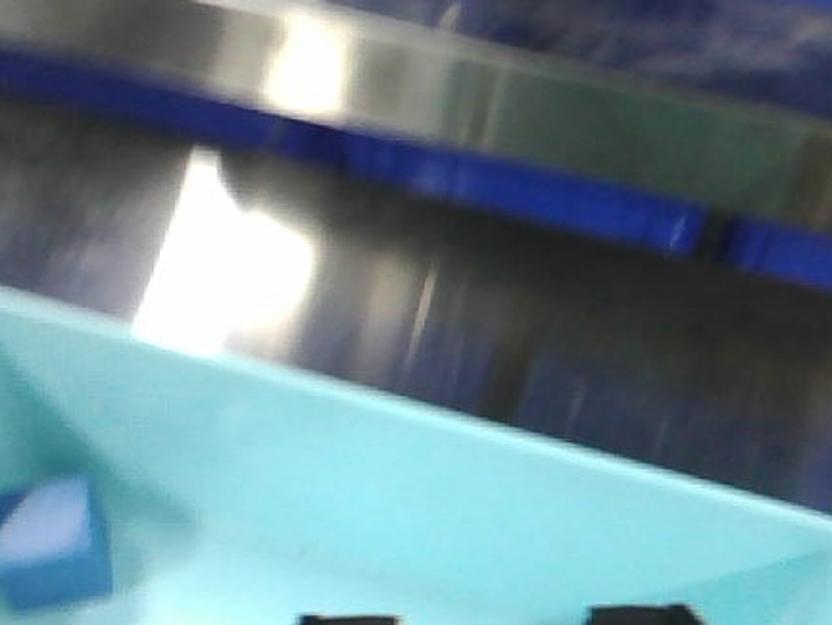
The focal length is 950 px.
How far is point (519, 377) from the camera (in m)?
0.47
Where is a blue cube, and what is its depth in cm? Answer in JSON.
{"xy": [47, 556], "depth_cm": 34.2}
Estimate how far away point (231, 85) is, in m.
0.51
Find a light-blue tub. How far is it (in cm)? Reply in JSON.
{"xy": [271, 495], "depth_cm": 35.8}
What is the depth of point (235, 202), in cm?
55.2
